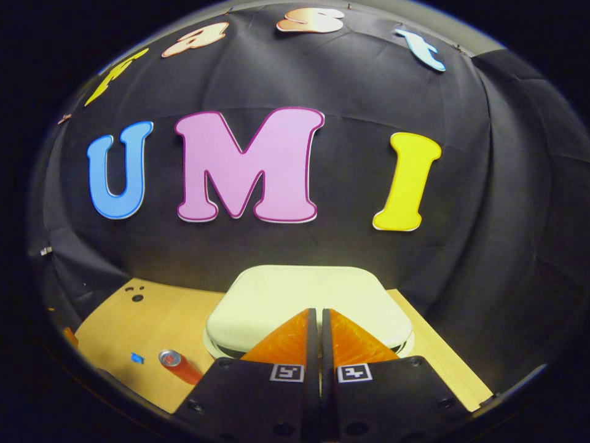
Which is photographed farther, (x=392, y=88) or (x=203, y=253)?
(x=203, y=253)

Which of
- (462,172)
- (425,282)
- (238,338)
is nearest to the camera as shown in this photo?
(238,338)

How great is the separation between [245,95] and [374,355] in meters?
0.52

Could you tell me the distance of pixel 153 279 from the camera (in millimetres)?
601

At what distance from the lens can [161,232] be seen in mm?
484

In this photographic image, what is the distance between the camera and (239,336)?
135mm

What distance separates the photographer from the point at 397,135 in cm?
38.3

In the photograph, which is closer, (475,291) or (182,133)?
(182,133)

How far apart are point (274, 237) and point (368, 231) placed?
0.24m

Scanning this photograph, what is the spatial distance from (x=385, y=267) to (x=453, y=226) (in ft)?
0.94

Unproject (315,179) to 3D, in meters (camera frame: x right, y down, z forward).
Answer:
(0.045, -0.108, 0.433)

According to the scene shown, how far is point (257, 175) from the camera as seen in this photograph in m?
0.42

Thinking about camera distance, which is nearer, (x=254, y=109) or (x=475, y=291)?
(x=254, y=109)

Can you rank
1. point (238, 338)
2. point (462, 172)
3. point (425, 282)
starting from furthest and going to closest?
point (425, 282) > point (462, 172) > point (238, 338)

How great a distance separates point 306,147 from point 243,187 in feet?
0.56

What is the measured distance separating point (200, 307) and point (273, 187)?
499mm

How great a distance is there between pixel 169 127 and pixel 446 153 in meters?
0.74

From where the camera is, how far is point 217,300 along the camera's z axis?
59.4 cm

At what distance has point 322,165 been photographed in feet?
1.38

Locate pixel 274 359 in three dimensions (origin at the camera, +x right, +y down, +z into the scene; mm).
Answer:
(-13, 77, 75)

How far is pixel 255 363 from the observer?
6.5cm

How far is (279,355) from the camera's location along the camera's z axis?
78 millimetres

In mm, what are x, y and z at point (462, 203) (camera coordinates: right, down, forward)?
(527, -73, 459)
